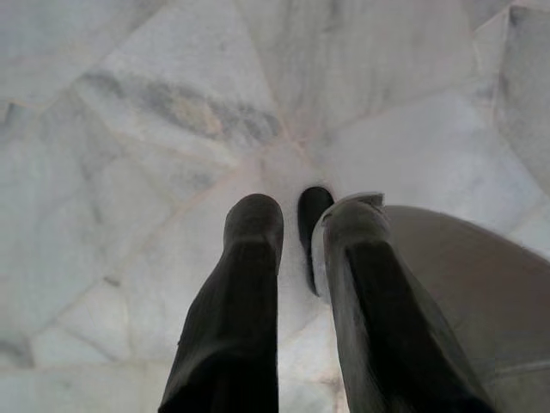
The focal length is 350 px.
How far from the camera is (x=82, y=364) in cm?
64.7

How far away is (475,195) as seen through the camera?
60.4 centimetres

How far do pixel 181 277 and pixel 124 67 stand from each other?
0.388 meters

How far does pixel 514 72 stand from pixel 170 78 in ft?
1.966

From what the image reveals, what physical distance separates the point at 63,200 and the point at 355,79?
566 millimetres

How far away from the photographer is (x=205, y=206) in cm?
62.0

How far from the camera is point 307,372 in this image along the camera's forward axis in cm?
61.8

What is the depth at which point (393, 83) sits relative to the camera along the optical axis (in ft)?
1.972

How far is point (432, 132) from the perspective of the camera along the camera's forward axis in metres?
0.602

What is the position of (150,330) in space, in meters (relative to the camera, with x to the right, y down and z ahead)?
(-0.229, 0.237, 0.638)

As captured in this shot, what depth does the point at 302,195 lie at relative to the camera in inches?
23.88

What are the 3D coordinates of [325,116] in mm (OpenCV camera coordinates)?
(86, -148, 606)

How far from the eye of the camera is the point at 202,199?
620mm

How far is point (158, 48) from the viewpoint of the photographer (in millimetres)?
616

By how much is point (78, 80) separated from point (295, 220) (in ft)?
1.512

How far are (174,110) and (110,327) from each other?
0.414 m

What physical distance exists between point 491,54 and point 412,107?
0.544 feet

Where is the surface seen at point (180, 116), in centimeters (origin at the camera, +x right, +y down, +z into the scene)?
(-16.7, -15.0, 61.8)
